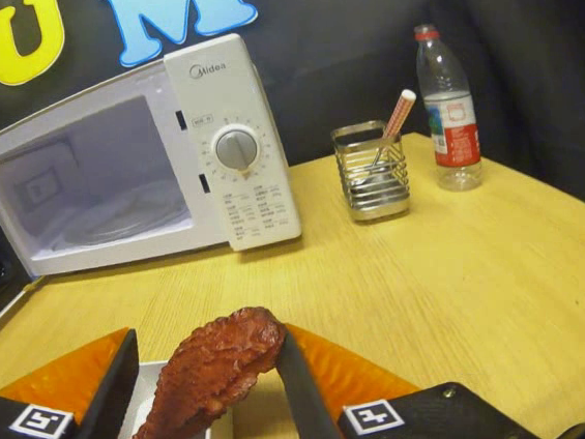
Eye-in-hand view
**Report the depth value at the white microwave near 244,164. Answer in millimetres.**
~305mm.

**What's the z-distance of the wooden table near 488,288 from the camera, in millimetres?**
~215mm.

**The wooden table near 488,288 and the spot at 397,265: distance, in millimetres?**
~85mm.

